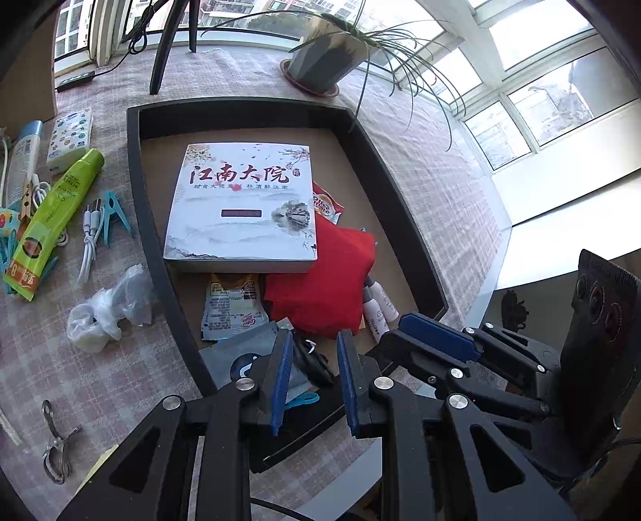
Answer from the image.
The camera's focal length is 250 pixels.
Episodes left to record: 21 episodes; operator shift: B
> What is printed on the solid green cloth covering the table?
The cloth is not green; it is a greyish plaid.
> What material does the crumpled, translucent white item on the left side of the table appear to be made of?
Thin plastic
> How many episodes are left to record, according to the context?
There are 21 episodes left to record.
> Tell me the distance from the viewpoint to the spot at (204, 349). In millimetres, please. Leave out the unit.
182
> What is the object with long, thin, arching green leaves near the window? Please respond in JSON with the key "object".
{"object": "potted plant"}
